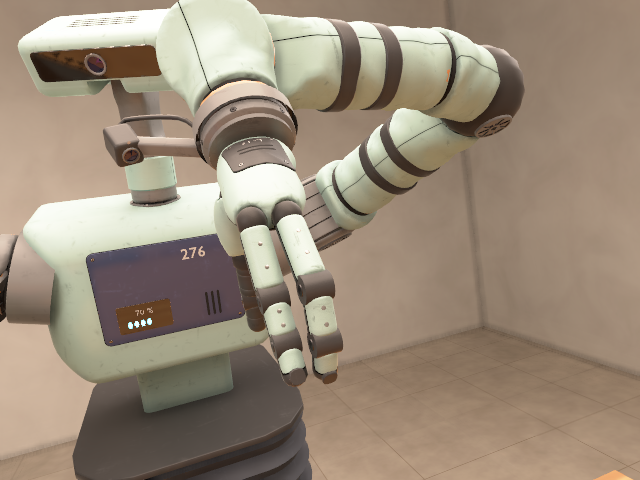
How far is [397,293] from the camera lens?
3116 millimetres

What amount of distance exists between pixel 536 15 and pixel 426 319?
1.940 meters

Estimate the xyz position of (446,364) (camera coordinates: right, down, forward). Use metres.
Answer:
(0.756, 0.744, 2.778)

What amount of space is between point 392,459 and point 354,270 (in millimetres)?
1308

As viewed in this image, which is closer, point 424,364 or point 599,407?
point 599,407

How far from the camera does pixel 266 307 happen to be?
0.208 m

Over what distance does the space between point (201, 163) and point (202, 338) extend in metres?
2.129

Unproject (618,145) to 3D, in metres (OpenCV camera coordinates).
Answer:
(1.412, -0.447, 2.199)

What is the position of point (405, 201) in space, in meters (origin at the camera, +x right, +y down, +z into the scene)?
(0.571, -0.257, 3.107)

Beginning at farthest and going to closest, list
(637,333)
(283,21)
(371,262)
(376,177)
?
(371,262) → (637,333) → (376,177) → (283,21)

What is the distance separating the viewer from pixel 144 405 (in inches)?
27.97

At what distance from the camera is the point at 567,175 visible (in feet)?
8.173

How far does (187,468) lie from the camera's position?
57.4 cm

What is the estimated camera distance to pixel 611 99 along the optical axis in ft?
7.195

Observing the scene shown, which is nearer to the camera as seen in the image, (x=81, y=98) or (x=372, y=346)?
(x=81, y=98)

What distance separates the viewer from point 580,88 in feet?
7.658

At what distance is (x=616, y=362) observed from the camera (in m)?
2.402

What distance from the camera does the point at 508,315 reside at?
310.7cm

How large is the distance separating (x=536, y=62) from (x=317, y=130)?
50.50 inches

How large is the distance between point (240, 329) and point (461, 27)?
3027mm

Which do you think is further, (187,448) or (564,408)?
(564,408)

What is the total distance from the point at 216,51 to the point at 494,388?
8.095 ft

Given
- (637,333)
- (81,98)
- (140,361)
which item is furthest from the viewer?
(81,98)
